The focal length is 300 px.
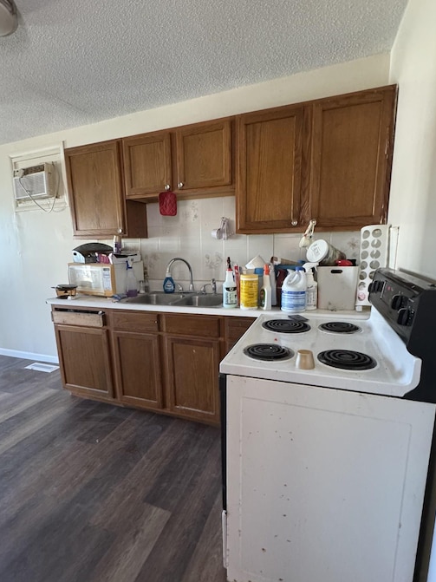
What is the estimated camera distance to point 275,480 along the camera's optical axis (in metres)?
1.01

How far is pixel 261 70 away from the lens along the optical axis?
208cm

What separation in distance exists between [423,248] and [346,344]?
46 centimetres

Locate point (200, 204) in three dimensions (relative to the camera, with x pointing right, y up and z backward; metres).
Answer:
(-0.15, 0.73, -2.54)

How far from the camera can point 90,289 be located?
98.8 inches

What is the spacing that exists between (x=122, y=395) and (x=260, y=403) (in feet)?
5.66

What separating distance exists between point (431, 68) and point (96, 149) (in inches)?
89.1

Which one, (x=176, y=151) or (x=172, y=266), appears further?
(x=172, y=266)

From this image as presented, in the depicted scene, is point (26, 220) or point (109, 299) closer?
point (109, 299)

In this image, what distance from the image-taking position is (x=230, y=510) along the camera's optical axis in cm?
108

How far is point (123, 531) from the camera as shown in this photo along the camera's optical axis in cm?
134

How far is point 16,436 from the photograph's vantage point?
2019 millimetres

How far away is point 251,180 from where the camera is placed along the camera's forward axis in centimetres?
205

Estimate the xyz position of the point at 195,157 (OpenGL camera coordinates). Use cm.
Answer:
(-17, 97, -220)

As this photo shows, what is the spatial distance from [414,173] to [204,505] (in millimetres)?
1868

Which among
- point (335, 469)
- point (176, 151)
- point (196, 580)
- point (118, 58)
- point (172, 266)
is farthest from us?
point (172, 266)

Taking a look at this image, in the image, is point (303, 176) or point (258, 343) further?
point (303, 176)

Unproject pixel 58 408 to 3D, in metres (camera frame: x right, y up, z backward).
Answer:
(-1.35, -0.99, -2.41)

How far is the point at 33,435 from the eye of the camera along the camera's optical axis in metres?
2.03

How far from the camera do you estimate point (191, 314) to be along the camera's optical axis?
2.02 m

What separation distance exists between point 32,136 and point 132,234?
1.69m

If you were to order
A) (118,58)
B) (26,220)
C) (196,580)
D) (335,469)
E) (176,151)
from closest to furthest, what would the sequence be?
(335,469), (196,580), (118,58), (176,151), (26,220)

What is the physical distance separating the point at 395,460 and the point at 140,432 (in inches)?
67.3
